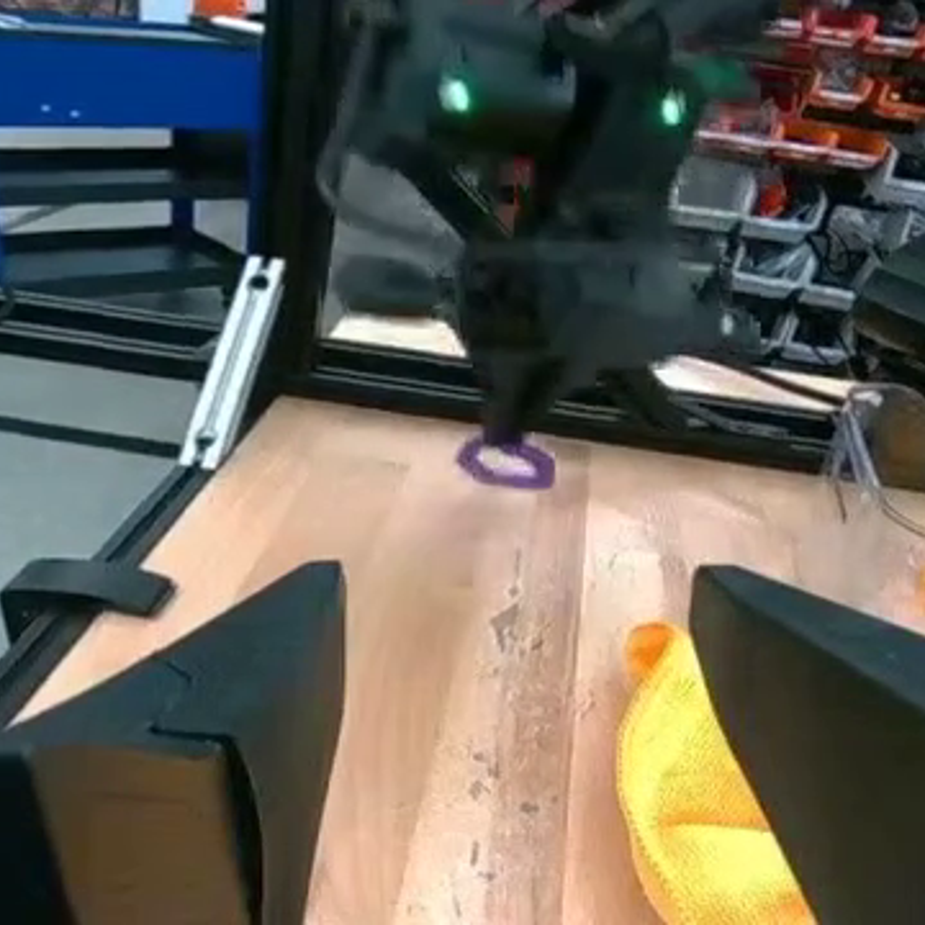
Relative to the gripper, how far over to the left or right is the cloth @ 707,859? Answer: right by 8.4 centimeters
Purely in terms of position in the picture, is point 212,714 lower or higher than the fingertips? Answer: lower
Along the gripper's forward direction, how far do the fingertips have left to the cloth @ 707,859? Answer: 12.3 centimeters
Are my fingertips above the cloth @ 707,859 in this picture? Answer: yes
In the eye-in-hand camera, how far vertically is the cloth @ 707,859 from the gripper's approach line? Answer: down by 17.2 centimeters
